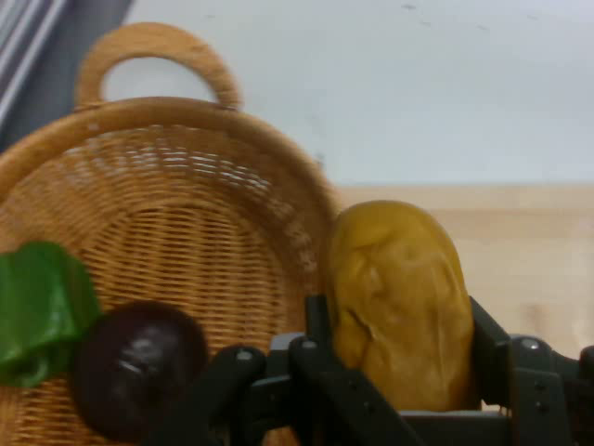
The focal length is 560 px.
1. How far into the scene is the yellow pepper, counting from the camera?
5.9 inches
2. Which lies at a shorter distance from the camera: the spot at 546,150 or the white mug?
Not in frame
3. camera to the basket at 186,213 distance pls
16.5 inches
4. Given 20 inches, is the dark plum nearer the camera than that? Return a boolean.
True
